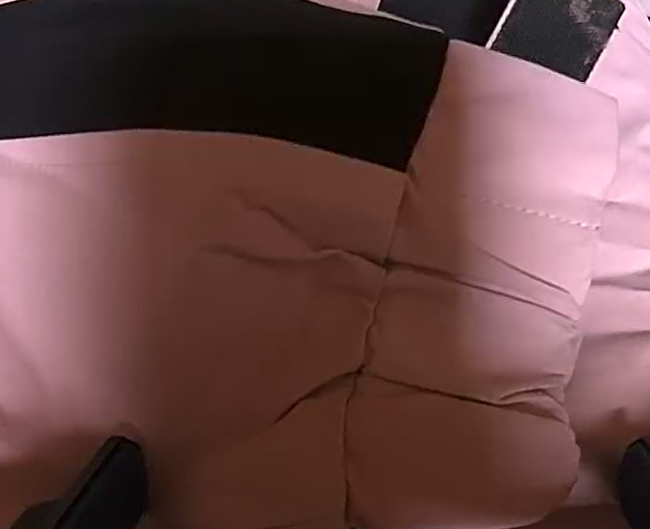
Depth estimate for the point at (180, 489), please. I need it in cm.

10.3

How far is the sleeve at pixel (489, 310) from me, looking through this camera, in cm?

10.8

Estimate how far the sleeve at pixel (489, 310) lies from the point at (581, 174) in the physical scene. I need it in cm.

3.6

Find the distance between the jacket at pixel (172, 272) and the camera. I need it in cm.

10.7

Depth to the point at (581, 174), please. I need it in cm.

11.2

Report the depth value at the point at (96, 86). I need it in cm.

11.3

